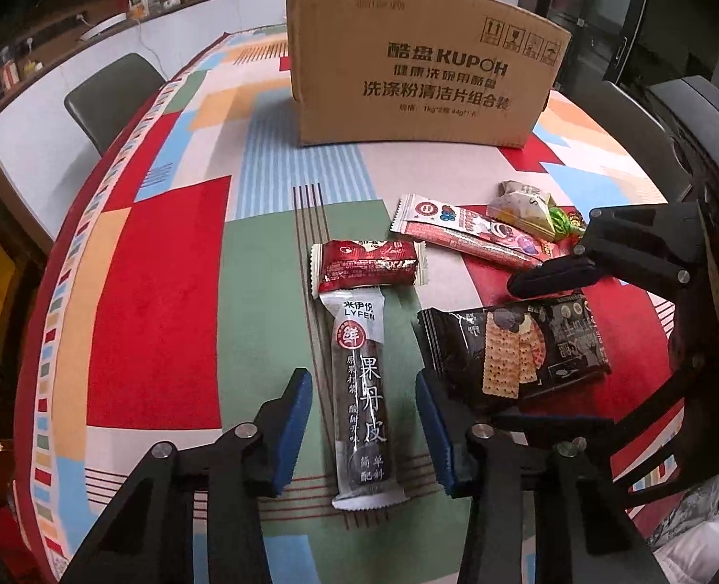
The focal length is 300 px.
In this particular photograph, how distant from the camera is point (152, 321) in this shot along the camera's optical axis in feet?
0.466

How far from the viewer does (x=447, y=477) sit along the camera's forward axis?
0.067 m

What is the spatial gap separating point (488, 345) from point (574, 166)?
0.293 m

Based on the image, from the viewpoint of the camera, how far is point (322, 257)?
155 mm

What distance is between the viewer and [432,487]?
0.108 meters

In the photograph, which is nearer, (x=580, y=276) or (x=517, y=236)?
(x=580, y=276)

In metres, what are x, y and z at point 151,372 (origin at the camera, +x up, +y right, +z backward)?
(-0.043, -0.114, -0.127)

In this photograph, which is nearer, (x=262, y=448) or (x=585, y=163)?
(x=262, y=448)

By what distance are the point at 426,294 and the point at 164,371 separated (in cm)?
15.0

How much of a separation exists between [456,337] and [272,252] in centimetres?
11.3

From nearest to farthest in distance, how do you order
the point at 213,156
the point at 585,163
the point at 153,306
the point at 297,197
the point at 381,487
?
the point at 381,487 → the point at 153,306 → the point at 297,197 → the point at 213,156 → the point at 585,163

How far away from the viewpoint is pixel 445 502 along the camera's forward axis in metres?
0.104

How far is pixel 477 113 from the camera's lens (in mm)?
210

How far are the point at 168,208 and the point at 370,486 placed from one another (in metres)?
0.229

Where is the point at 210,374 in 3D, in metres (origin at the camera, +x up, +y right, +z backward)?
(-0.041, -0.075, -0.130)

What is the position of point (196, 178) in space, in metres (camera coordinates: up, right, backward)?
(0.096, -0.136, -0.207)

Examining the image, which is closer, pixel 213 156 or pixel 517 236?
pixel 517 236

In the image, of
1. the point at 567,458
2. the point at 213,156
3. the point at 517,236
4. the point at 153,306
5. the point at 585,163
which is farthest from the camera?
the point at 585,163

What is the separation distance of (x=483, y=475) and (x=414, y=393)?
0.072 metres

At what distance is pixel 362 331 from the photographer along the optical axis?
13.0 centimetres

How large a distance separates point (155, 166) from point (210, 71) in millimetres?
336

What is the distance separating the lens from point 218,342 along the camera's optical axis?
0.457 feet

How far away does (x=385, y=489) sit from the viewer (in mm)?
101
